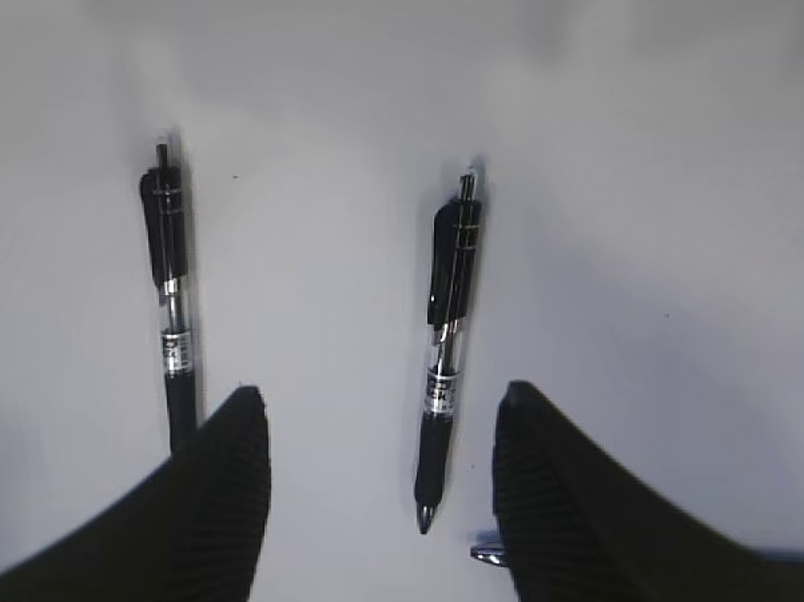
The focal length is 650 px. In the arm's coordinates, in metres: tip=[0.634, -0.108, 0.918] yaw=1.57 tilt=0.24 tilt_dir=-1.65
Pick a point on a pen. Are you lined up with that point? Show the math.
Pen: pixel (456, 220)
Spot straight below the gripper: (451, 207)
Error right in the picture ≈ 0.002 m
Error up in the picture ≈ -0.004 m
Picture right, in the arm's axes = (cos(yaw), sin(yaw)) = (cos(1.57), sin(1.57)) = (0.001, 1.000)
Picture up, in the arm's axes = (-sin(yaw), cos(yaw)) = (-1.000, 0.001)
Move = error right × picture right + error up × picture up = 0.002 × (0.001, 1.000) + (-0.004) × (-1.000, 0.001) = (0.004, 0.002) m
Target = tip + move = (0.634, -0.108) + (0.004, 0.002) = (0.638, -0.106) m
Distance to move = √(0.004² + 0.002²) = 0.004 m
Lined up (within 0.02 m)? 0.004 < 0.02, so yes
